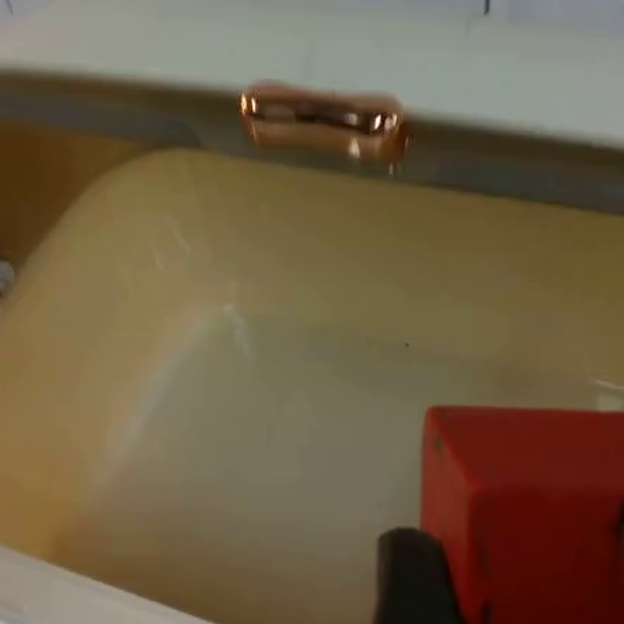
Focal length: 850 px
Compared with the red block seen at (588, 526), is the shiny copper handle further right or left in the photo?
left
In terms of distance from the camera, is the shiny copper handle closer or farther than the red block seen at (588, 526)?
farther
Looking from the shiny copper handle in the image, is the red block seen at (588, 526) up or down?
down
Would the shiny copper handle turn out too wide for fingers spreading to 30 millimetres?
no
